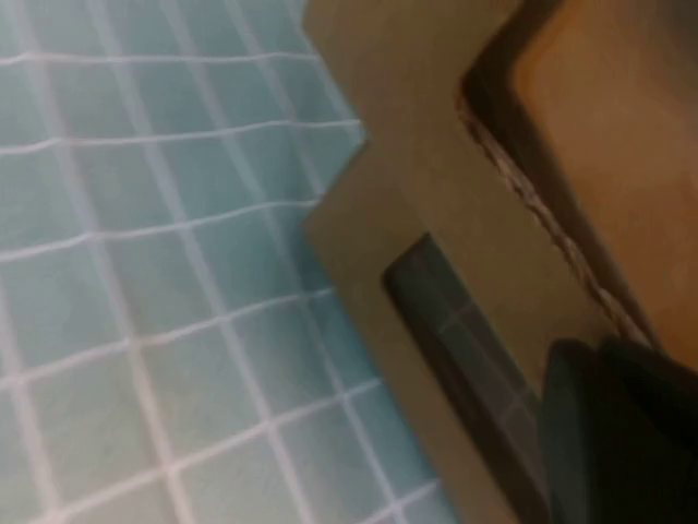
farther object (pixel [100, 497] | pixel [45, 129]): Pixel [45, 129]
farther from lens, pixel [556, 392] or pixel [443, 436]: Pixel [443, 436]
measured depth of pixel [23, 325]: 24.4 cm
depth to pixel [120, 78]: 32.7 cm
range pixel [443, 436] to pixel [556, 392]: 16.9 cm
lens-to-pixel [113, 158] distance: 30.0 cm
